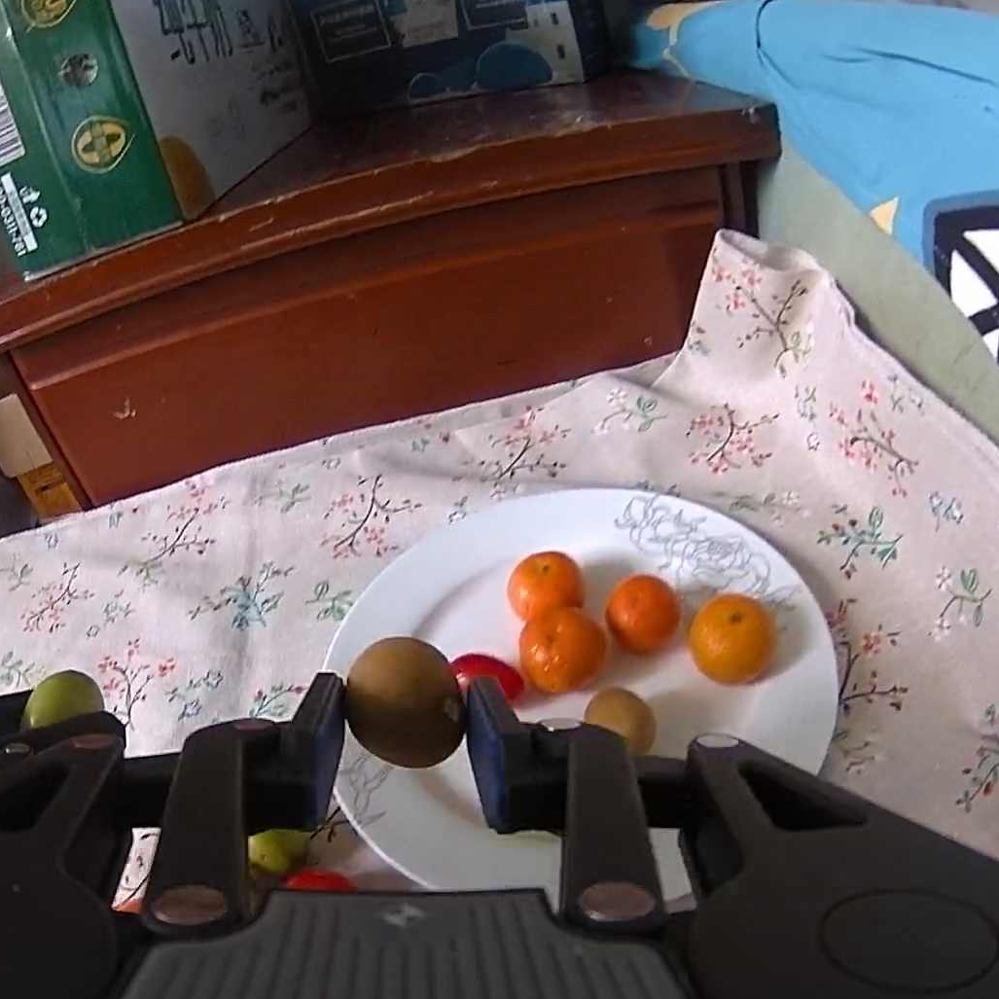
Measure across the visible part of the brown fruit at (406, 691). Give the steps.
Real span ≈ 2.6 cm
Edges: (406, 637), (406, 768)
Apparent span = 768 − 637 = 131 px
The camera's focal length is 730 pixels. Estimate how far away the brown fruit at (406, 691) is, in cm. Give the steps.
Distance from the camera = focal length × real span ÷ apparent span = 730 × 2.6 ÷ 131 = 14.5 cm
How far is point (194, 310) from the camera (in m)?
0.384
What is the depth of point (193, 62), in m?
0.347
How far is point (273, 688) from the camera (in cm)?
32.0
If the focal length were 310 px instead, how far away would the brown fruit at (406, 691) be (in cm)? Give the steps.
Distance from the camera = focal length × real span ÷ apparent span = 310 × 2.6 ÷ 131 = 6.2 cm
